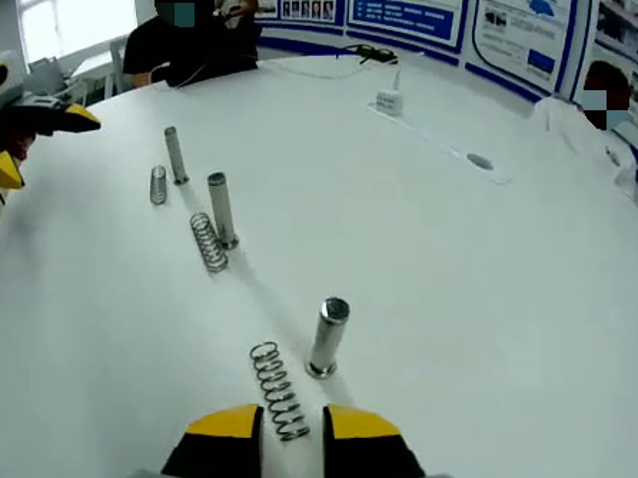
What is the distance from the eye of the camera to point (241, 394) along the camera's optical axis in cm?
13.6

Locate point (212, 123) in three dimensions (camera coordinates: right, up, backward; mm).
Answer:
(-145, 164, -383)

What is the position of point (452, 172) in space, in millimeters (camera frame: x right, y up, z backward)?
(160, 81, -330)

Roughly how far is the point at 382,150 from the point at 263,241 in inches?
8.01

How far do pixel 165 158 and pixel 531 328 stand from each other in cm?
39.5

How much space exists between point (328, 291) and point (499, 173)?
12.50 inches

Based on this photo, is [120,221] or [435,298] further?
[120,221]

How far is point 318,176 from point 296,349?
17.9 centimetres

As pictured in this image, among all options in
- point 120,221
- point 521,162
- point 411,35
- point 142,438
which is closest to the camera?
point 142,438

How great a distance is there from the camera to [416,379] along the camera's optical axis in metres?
0.150

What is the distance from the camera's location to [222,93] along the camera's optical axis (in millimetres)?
500

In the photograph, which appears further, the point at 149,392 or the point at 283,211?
the point at 283,211

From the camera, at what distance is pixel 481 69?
1640 mm

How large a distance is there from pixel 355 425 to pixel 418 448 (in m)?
0.072

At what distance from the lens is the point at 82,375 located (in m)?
0.125

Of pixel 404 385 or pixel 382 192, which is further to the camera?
pixel 382 192

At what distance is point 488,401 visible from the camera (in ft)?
0.457

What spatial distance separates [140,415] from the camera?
0.118m

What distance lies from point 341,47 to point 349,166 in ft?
9.472

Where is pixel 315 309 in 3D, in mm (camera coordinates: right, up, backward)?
(-2, -43, -180)

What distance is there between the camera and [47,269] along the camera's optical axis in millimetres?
178

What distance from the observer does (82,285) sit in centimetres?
17.2

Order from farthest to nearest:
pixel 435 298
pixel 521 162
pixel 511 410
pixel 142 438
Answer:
pixel 521 162, pixel 435 298, pixel 511 410, pixel 142 438
